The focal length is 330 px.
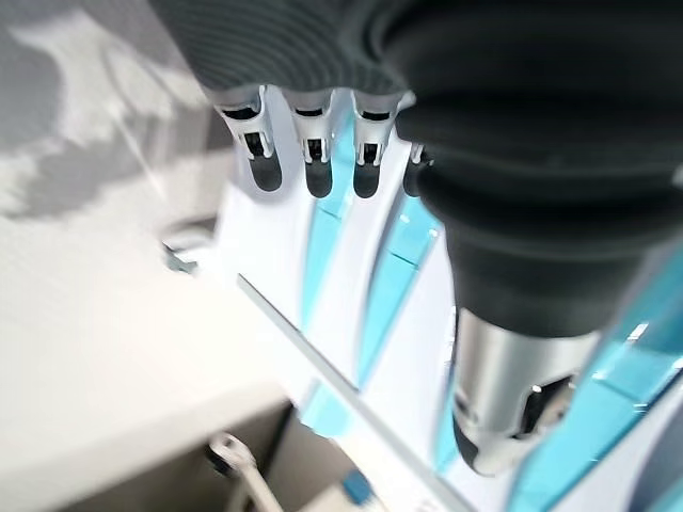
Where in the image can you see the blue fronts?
(378, 288)

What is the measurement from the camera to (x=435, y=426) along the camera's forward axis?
1.031 feet

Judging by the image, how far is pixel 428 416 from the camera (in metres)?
0.319

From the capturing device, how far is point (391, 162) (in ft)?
1.083

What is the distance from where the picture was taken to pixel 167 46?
1.820 feet
